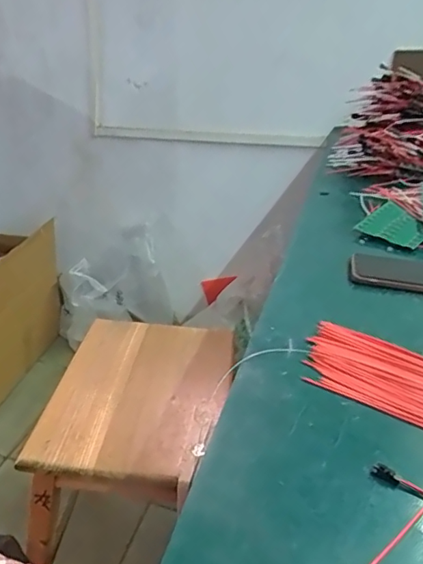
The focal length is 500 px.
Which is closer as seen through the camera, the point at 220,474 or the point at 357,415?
the point at 220,474

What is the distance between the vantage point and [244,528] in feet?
1.009

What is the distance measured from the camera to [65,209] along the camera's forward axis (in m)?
1.698

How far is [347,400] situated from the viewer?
425 mm

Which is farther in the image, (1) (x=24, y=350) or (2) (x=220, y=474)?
(1) (x=24, y=350)

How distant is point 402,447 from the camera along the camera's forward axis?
0.380 metres

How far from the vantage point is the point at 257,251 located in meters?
1.451

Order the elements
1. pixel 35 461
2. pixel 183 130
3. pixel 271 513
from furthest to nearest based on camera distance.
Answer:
pixel 183 130 > pixel 35 461 > pixel 271 513

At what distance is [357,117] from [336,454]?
35.40 inches

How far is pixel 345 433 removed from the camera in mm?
389

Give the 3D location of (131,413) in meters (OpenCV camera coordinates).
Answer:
(-0.121, 0.197, 0.717)

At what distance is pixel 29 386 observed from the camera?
1.461m

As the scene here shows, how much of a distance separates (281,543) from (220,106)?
1305 mm

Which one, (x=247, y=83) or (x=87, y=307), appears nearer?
(x=247, y=83)

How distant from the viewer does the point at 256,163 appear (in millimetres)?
1374

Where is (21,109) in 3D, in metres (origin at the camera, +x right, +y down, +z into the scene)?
(-0.638, -0.570, 1.632)

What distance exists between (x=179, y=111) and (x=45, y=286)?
0.656 metres

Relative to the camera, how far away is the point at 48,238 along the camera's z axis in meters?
1.501

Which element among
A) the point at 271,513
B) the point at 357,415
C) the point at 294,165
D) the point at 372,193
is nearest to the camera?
the point at 271,513

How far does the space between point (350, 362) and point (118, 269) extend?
125.7 centimetres

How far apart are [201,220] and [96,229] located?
368 mm

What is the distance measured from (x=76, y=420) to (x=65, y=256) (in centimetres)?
112.2

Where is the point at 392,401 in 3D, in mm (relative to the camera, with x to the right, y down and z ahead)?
(150, 102, 431)
